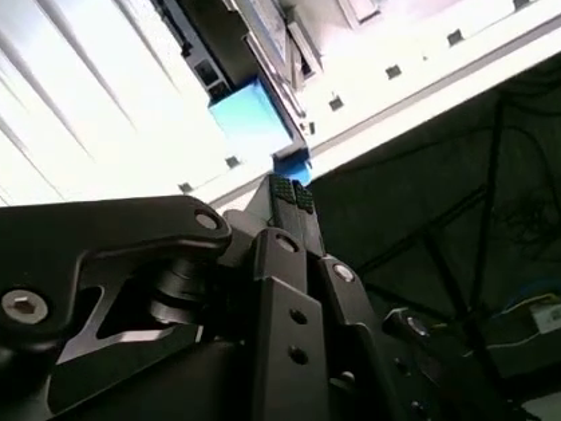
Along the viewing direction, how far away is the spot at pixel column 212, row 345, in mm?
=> 87 mm
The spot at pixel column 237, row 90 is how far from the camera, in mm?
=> 183 mm
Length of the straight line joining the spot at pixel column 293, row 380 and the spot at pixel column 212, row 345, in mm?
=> 17 mm
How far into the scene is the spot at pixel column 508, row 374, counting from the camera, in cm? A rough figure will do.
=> 162 cm
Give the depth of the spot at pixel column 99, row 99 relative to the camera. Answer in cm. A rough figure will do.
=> 35 cm
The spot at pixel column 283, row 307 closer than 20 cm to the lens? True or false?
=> True
